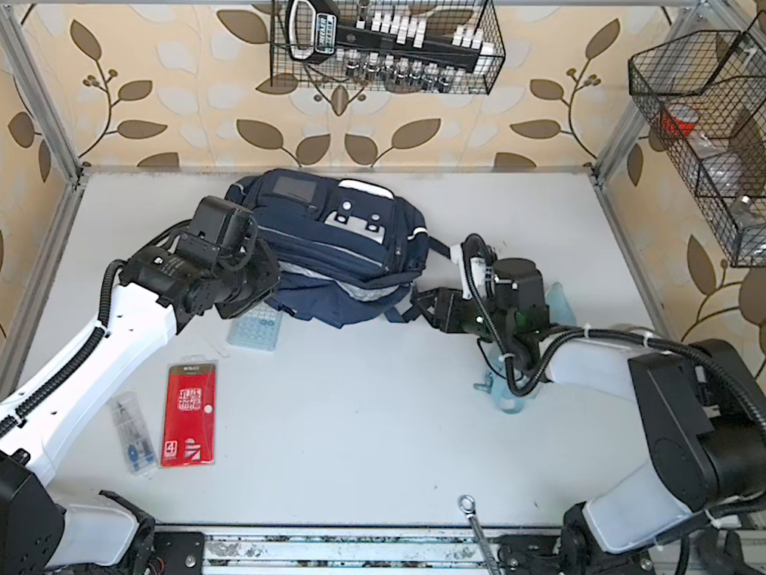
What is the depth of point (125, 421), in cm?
87.7
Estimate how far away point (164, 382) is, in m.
0.922
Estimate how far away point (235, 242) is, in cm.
62.9
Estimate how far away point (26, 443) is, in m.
0.425
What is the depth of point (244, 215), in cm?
62.6
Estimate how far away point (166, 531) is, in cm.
78.6
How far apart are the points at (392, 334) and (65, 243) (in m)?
0.674
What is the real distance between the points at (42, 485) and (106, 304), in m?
0.152
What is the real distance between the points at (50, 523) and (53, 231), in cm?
85.3
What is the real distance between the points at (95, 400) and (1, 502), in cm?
10.2
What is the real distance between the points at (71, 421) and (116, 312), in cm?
10.4
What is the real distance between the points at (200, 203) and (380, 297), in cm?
35.6
